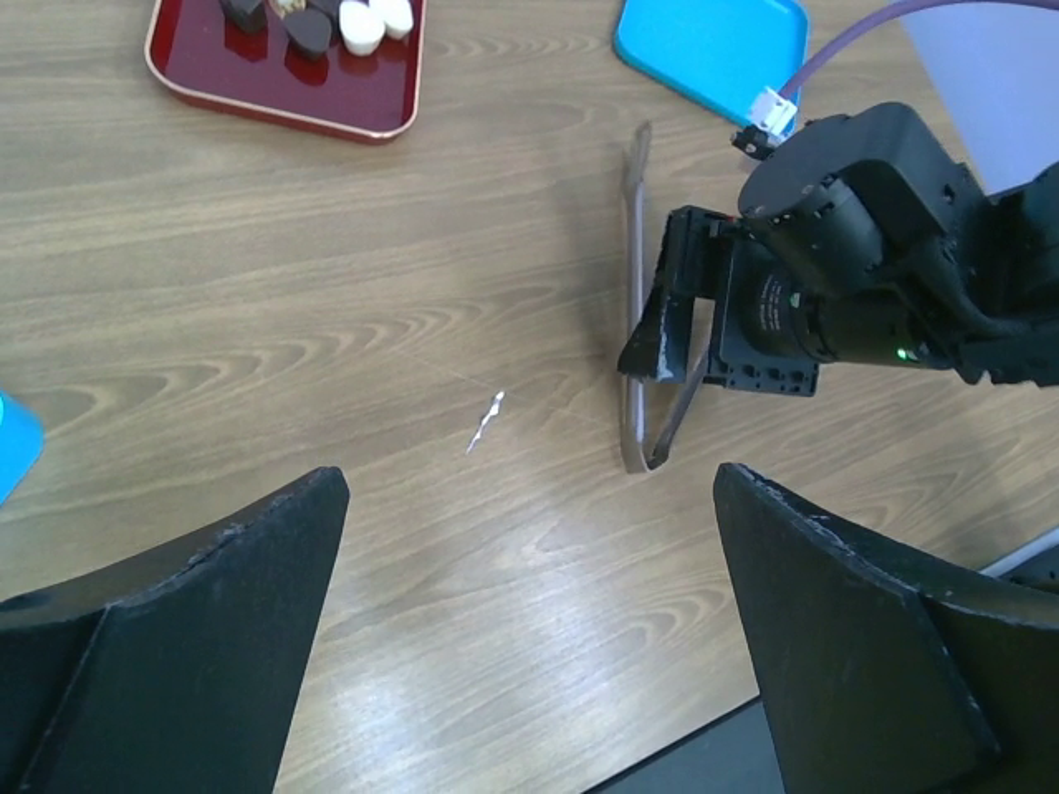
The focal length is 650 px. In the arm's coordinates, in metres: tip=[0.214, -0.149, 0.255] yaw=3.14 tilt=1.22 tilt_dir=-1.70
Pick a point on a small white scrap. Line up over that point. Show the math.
Small white scrap: pixel (493, 409)
Going straight down, the gripper lands at: (392, 562)
Error right in the image ≈ 0.059 m
Error up in the image ≈ 0.097 m
Image right, in the arm's axes = (cos(yaw), sin(yaw)) = (cos(3.14), sin(3.14)) = (-1.000, 0.002)
Image up, in the arm's axes = (-sin(yaw), cos(yaw)) = (-0.002, -1.000)
Move = error right × image right + error up × image up = 0.059 × (-1.000, 0.002) + 0.097 × (-0.002, -1.000) = (-0.059, -0.097) m
Target = tip + move = (0.214, -0.149) + (-0.059, -0.097) = (0.155, -0.246) m
Length of the move = √((-0.059)² + (-0.097)²) = 0.114 m
Lined up before the move (within 0.02 m)? 0.114 ≥ 0.02, so no
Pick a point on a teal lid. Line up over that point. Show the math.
Teal lid: pixel (20, 429)
Going straight down, the gripper lands at: (392, 562)
Error right in the image ≈ -0.184 m
Error up in the image ≈ 0.056 m
Image right, in the arm's axes = (cos(yaw), sin(yaw)) = (cos(3.14), sin(3.14)) = (-1.000, 0.002)
Image up, in the arm's axes = (-sin(yaw), cos(yaw)) = (-0.002, -1.000)
Move = error right × image right + error up × image up = -0.184 × (-1.000, 0.002) + 0.056 × (-0.002, -1.000) = (0.184, -0.056) m
Target = tip + move = (0.214, -0.149) + (0.184, -0.056) = (0.398, -0.205) m
Length of the move = √(0.184² + (-0.056)²) = 0.192 m
Lined up before the move (within 0.02 m)? 0.192 ≥ 0.02, so no
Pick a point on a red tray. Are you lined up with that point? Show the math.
Red tray: pixel (225, 70)
Going straight down, the gripper lands at: (392, 562)
Error right in the image ≈ -0.129 m
Error up in the image ≈ 0.312 m
Image right, in the arm's axes = (cos(yaw), sin(yaw)) = (cos(3.14), sin(3.14)) = (-1.000, 0.002)
Image up, in the arm's axes = (-sin(yaw), cos(yaw)) = (-0.002, -1.000)
Move = error right × image right + error up × image up = -0.129 × (-1.000, 0.002) + 0.312 × (-0.002, -1.000) = (0.128, -0.312) m
Target = tip + move = (0.214, -0.149) + (0.128, -0.312) = (0.342, -0.461) m
Length of the move = √(0.128² + (-0.312)²) = 0.337 m
Lined up (within 0.02 m)? 0.337 ≥ 0.02, so no
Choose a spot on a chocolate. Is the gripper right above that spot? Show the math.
Chocolate: pixel (310, 32)
Going straight down, the gripper lands at: (392, 562)
Error right in the image ≈ -0.081 m
Error up in the image ≈ 0.346 m
Image right, in the arm's axes = (cos(yaw), sin(yaw)) = (cos(3.14), sin(3.14)) = (-1.000, 0.002)
Image up, in the arm's axes = (-sin(yaw), cos(yaw)) = (-0.002, -1.000)
Move = error right × image right + error up × image up = -0.081 × (-1.000, 0.002) + 0.346 × (-0.002, -1.000) = (0.080, -0.346) m
Target = tip + move = (0.214, -0.149) + (0.080, -0.346) = (0.294, -0.495) m
Length of the move = √(0.080² + (-0.346)²) = 0.355 m
Lined up (within 0.02 m)? 0.355 ≥ 0.02, so no
